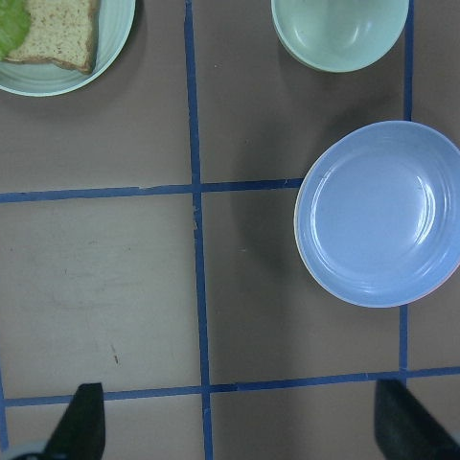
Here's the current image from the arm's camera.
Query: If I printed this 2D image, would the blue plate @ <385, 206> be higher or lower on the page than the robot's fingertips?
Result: Higher
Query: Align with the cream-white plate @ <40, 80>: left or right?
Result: Left
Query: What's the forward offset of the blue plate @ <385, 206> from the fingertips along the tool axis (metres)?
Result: Approximately 0.36 metres
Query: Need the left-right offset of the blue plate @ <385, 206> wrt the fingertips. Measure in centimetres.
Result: 20 centimetres right
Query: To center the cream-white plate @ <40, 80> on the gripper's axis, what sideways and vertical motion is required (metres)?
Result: 0.19 metres left; 0.18 metres up
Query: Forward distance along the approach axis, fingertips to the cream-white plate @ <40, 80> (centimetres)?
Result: Approximately 33 centimetres
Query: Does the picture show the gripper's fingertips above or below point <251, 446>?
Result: Above
